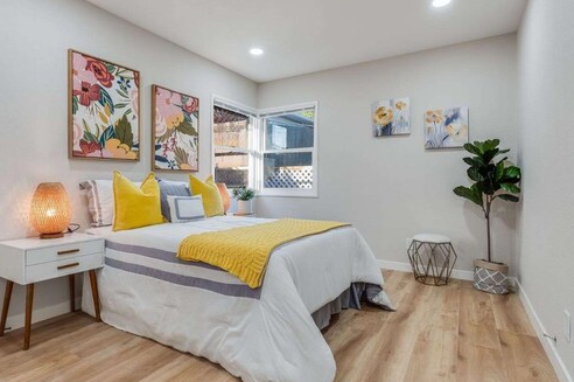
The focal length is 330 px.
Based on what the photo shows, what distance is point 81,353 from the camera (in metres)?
2.01

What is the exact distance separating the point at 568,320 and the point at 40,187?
3.26m

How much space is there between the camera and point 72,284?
2630 millimetres

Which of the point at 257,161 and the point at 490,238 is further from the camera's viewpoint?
the point at 257,161

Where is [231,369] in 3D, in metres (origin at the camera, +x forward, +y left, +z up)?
(1.78, 0.30, -0.97)

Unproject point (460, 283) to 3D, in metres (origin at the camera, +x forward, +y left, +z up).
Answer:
(3.46, -1.81, -0.96)

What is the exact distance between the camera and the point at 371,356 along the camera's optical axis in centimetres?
198

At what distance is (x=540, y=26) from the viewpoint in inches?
86.5

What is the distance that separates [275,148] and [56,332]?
3.43 metres

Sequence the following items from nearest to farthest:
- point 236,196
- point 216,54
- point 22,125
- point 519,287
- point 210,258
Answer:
1. point 210,258
2. point 22,125
3. point 519,287
4. point 216,54
5. point 236,196

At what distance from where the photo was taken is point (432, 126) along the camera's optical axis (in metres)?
3.70

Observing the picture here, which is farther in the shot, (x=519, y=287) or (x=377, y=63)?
(x=377, y=63)

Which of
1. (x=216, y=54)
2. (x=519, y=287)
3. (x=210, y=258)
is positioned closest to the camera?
(x=210, y=258)

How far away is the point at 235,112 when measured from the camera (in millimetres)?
4591

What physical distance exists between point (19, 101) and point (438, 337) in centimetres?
337

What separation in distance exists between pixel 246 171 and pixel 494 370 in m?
3.74

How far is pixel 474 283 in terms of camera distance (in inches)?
129

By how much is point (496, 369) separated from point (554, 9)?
2045 mm

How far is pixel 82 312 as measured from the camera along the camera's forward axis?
104 inches

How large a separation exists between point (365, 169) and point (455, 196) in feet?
3.45

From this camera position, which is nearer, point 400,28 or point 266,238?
point 266,238

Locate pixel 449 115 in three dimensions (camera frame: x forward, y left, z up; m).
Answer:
(3.61, -1.79, 0.84)

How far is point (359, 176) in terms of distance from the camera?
4.17 metres
